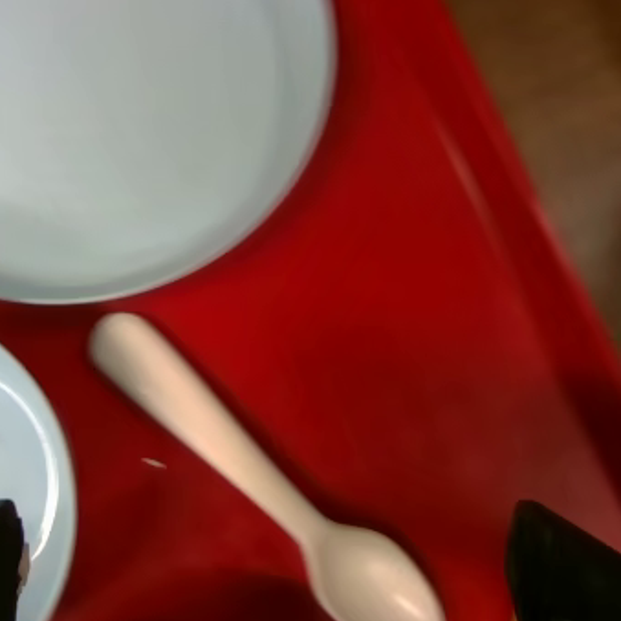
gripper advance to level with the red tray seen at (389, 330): 5.0 inches.
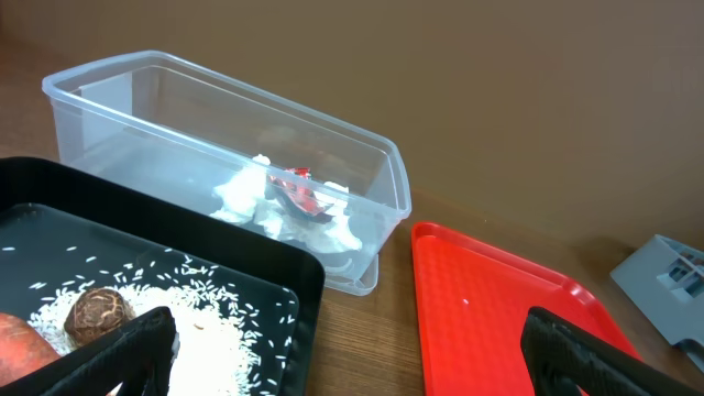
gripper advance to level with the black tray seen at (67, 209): 7.8 inches.
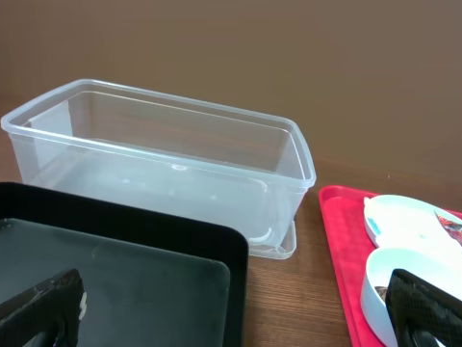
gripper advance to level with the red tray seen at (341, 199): 13.9 inches.
